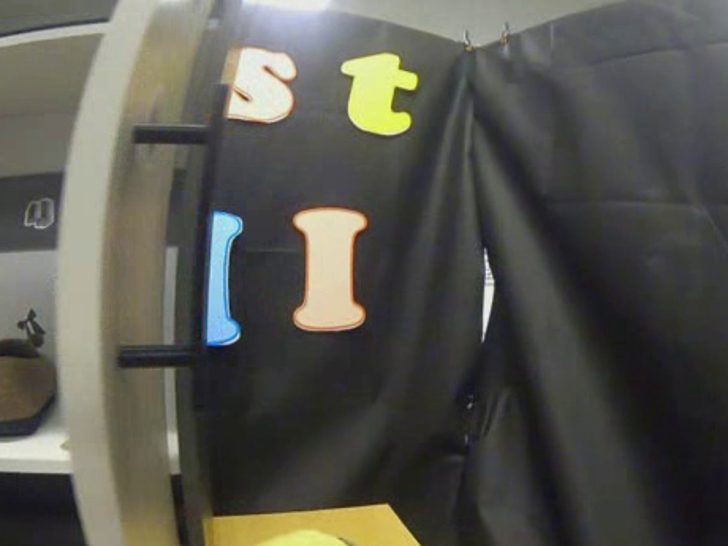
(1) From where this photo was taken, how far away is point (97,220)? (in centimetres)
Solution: 14.4cm.
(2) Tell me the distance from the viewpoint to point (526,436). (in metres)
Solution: 0.934m.
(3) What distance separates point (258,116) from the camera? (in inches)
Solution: 39.7in.
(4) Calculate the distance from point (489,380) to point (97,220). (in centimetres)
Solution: 100.5cm.
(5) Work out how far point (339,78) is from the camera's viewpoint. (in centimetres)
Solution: 109.6cm.
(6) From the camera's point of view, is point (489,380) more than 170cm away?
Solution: Nope.
